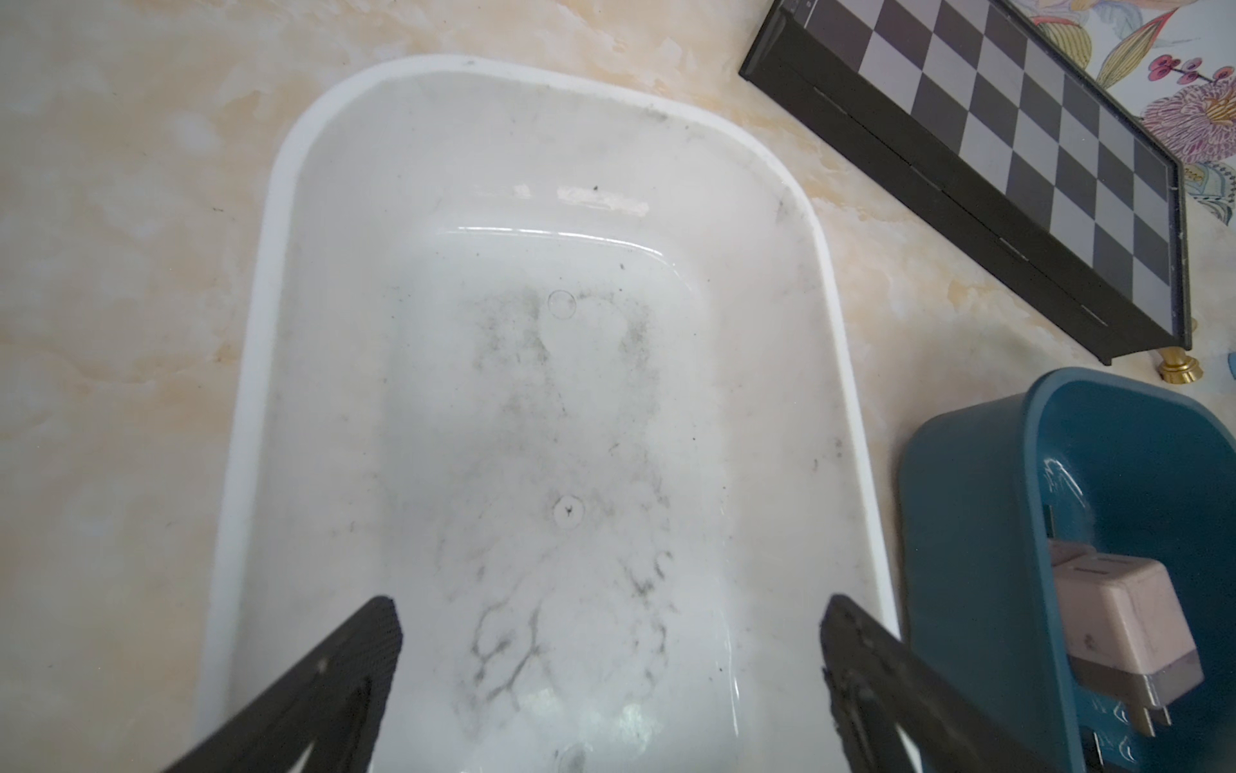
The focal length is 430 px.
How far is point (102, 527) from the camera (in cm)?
12.6
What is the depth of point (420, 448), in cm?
15.6
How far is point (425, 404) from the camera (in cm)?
16.0
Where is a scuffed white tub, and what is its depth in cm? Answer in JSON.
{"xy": [547, 433], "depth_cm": 17.1}
